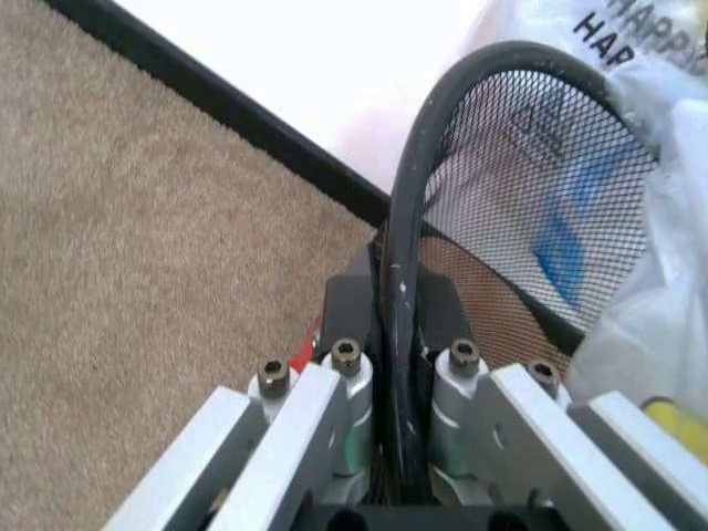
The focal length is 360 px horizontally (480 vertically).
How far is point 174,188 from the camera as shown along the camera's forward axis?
1.333ft

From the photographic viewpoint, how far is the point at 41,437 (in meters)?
0.29

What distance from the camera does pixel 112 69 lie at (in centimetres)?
41.6

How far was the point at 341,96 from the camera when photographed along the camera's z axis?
0.39 metres

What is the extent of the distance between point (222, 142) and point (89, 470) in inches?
11.54

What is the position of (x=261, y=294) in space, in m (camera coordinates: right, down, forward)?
(-0.103, 0.024, 0.413)

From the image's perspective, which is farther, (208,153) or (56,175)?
(208,153)

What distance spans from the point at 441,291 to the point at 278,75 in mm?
350

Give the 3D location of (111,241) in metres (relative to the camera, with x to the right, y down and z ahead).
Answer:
(-0.244, -0.019, 0.361)

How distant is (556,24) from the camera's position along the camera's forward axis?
264 mm

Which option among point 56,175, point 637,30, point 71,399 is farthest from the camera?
point 56,175

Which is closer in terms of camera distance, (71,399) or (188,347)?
(71,399)

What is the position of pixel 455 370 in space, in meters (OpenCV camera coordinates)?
(0.024, 0.018, 0.084)

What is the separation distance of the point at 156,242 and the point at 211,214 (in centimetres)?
6.4

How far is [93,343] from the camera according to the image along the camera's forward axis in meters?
0.33

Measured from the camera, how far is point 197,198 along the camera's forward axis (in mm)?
414

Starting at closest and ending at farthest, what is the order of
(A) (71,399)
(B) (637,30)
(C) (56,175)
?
(B) (637,30)
(A) (71,399)
(C) (56,175)

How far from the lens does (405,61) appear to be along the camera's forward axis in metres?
0.35

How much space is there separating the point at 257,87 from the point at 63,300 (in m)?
0.25

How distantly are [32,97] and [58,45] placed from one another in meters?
0.06

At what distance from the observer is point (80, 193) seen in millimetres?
363

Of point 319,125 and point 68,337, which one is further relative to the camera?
point 319,125

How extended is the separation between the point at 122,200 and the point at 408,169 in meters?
0.38
